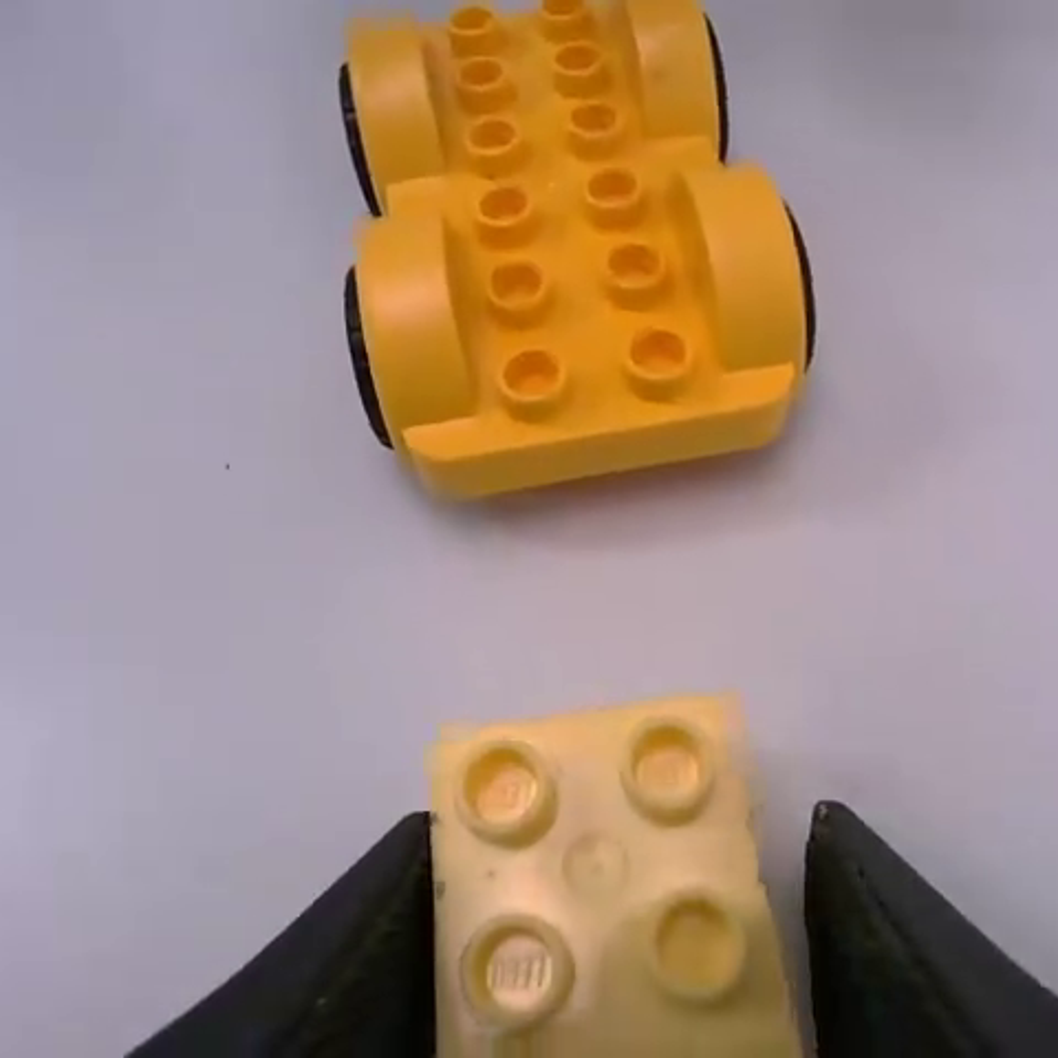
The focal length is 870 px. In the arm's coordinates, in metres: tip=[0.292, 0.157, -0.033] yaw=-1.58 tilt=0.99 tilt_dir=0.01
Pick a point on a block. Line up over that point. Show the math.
Block: pixel (605, 924)
Spot straight below the gripper: (626, 856)
Offset right in the picture ≈ -0.002 m
Offset up in the picture ≈ -0.009 m
Picture right, in the arm's axes = (cos(yaw), sin(yaw)) = (cos(-1.58), sin(-1.58)) = (-0.009, -1.000)
Picture up, in the arm's axes = (-sin(yaw), cos(yaw)) = (1.000, -0.009)
Move = offset right · picture right + offset up · picture up = -0.002 · (-0.009, -1.000) + (-0.009) · (1.000, -0.009) = (-0.009, 0.002) m
New position = tip + move = (0.292, 0.157) + (-0.009, 0.002) = (0.283, 0.159) m
Length of the move = √((-0.009)² + 0.002²) = 0.009 m
Lined up before the move (within 0.02 m)? 0.009 < 0.02, so yes
